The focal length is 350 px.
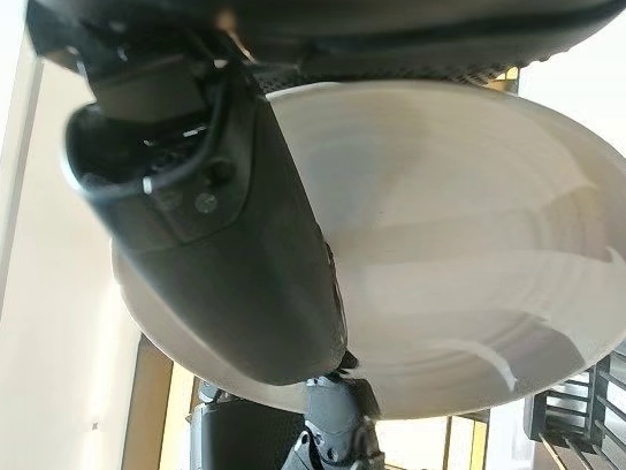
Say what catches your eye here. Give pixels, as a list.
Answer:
- plate (481,251)

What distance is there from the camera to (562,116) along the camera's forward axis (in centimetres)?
7.5

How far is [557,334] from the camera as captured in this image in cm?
13.9

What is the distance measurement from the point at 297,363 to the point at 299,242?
3.3cm

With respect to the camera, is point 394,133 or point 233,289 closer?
point 233,289

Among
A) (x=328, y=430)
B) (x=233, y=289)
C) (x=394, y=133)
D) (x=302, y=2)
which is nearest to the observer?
(x=302, y=2)

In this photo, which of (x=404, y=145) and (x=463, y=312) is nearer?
(x=404, y=145)

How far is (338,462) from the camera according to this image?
13.4 centimetres

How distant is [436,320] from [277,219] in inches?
4.65

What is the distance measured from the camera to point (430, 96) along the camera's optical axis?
7.9cm

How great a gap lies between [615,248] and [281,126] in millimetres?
108

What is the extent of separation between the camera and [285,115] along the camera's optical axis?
0.09m

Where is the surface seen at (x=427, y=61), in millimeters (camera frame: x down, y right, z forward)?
(-31, 21, 62)

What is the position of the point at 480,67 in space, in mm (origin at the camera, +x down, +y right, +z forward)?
(-30, 30, 61)

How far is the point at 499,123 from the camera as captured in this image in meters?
0.08

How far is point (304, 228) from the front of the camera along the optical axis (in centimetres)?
7.1

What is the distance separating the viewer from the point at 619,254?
0.10 metres

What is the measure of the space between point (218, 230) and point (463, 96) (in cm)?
6.0
